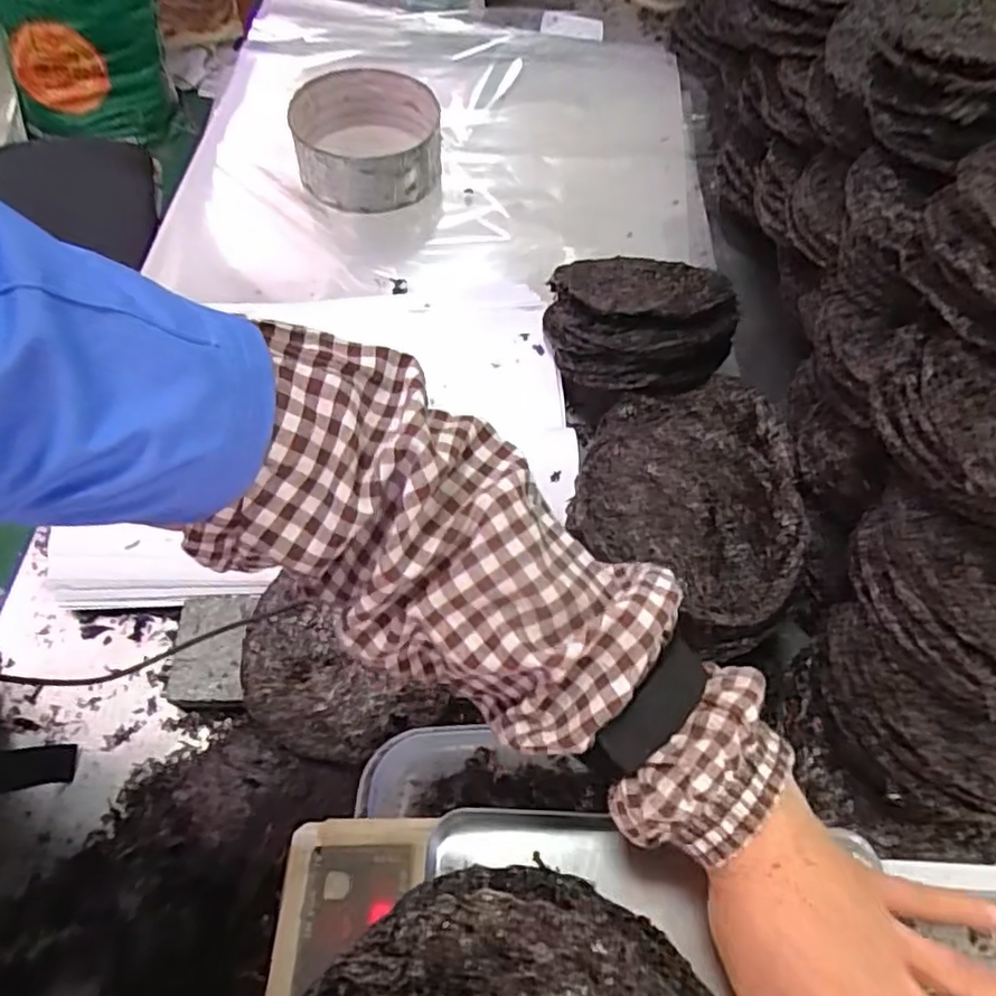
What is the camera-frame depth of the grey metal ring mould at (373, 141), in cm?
100.1
